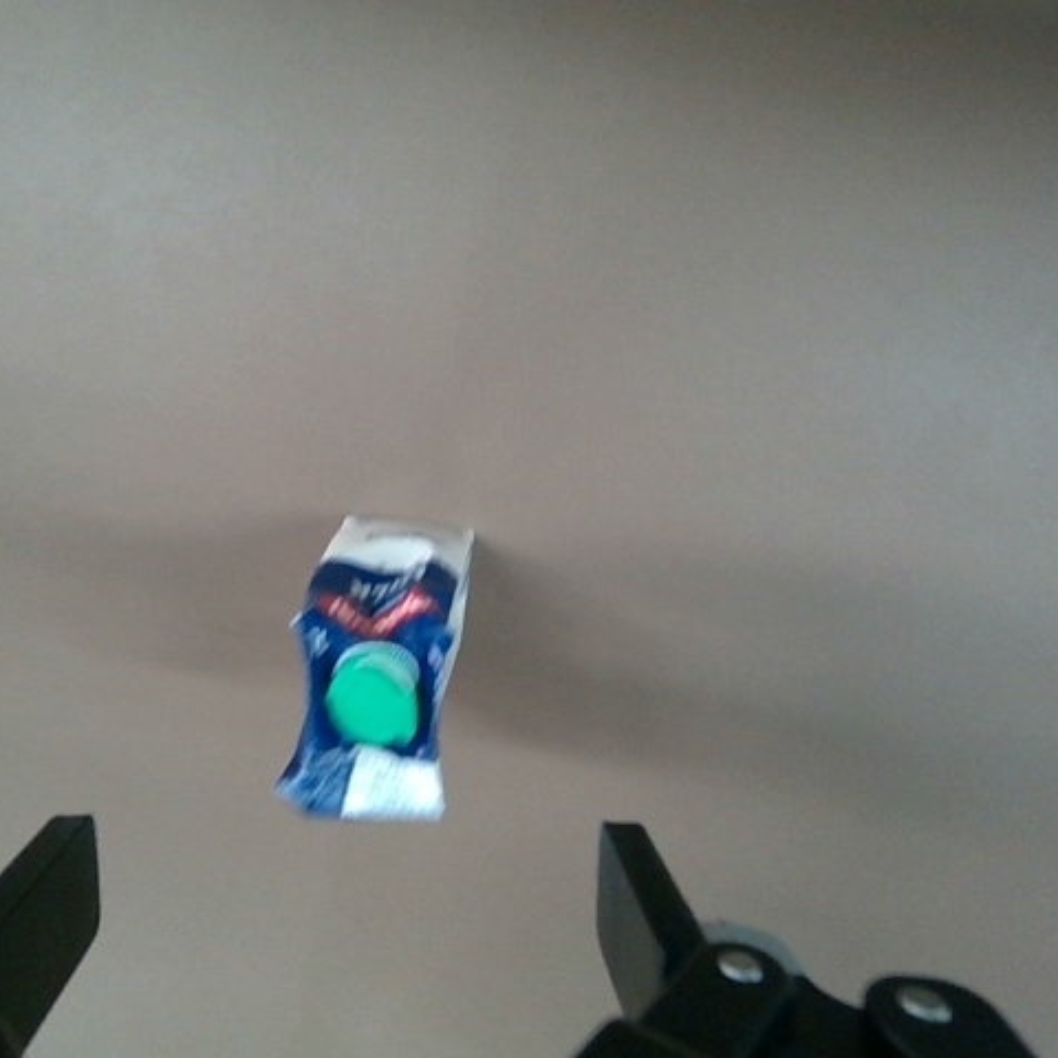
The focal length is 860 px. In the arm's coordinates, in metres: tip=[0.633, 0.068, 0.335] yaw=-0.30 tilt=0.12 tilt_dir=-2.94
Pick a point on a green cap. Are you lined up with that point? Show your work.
Green cap: at (371, 699)
Where the gripper would land: (426, 616)
Offset right in the image ≈ -0.017 m
Offset up in the image ≈ -0.022 m
Image right, in the arm's axes = (cos(yaw), sin(yaw)) = (cos(-0.30), sin(-0.30)) = (0.955, -0.296)
Image up, in the arm's axes = (-sin(yaw), cos(yaw)) = (0.296, 0.955)
Move = offset right × image right + offset up × image up = -0.017 × (0.955, -0.296) + (-0.022) × (0.296, 0.955) = (-0.023, -0.016) m
Goal = tip + move = (0.633, 0.068) + (-0.023, -0.016) = (0.610, 0.052) m
Distance to move = √((-0.023)² + (-0.016)²) = 0.028 m
Lined up (within 0.02 m)? 0.028 ≥ 0.02, so no
